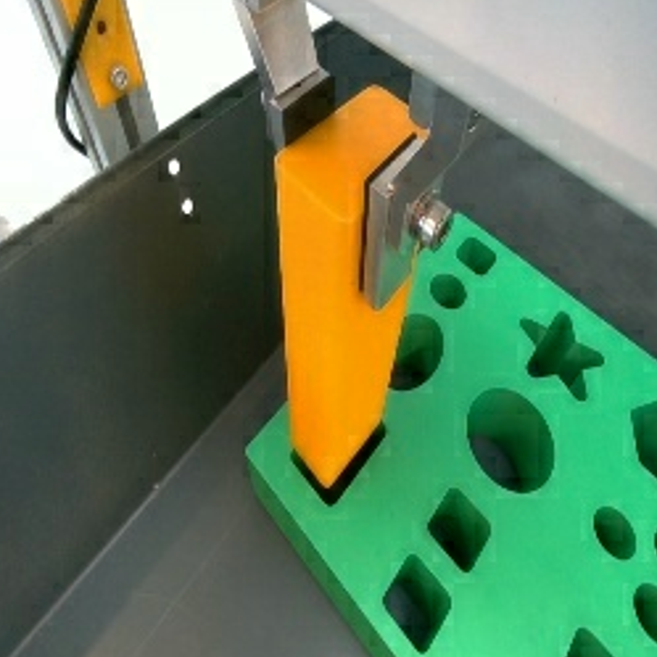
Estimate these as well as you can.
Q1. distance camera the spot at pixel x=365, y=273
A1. 132mm.

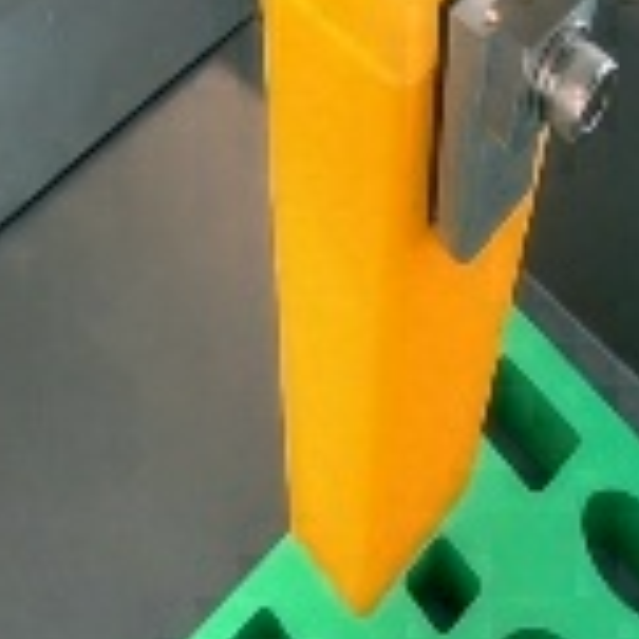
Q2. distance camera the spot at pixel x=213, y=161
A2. 553mm.

